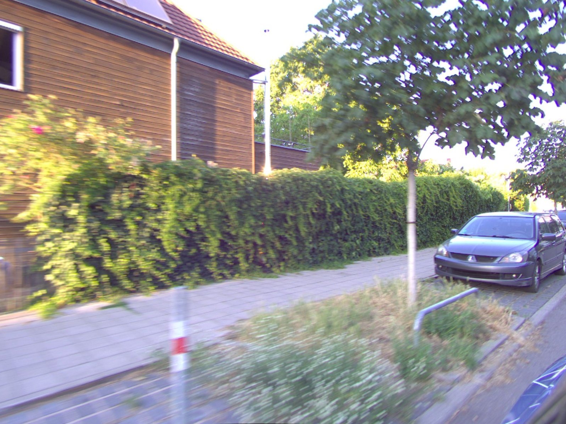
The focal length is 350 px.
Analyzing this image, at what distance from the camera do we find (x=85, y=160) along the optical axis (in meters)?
5.56

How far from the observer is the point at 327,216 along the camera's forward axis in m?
9.14

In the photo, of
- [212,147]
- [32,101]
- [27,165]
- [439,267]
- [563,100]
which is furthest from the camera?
[212,147]

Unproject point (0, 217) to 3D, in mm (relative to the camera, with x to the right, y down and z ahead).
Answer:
(-5632, 104, 6672)

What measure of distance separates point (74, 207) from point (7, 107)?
3.45m

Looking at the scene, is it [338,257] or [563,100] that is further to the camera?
[338,257]

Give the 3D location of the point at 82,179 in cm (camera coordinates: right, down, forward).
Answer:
(-324, -51, 550)

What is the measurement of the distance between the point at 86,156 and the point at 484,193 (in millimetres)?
18251

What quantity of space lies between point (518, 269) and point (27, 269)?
7.89 metres

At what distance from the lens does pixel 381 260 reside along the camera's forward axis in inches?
391

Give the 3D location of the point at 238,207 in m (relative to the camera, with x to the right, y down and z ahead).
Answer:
(-0.91, -0.08, 7.06)

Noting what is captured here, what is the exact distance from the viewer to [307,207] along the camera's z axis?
8533 millimetres

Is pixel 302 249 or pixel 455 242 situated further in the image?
pixel 302 249

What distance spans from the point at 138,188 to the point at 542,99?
230 inches

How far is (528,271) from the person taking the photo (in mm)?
6386

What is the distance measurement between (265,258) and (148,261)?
2.78m

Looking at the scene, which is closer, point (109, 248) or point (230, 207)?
point (109, 248)

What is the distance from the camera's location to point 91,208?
555 cm

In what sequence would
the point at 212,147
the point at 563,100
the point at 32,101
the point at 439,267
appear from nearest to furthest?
the point at 563,100 < the point at 32,101 < the point at 439,267 < the point at 212,147

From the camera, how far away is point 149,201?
6.00 meters

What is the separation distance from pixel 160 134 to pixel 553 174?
1356 cm

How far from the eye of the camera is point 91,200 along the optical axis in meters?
5.49

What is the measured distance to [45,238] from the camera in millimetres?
5064
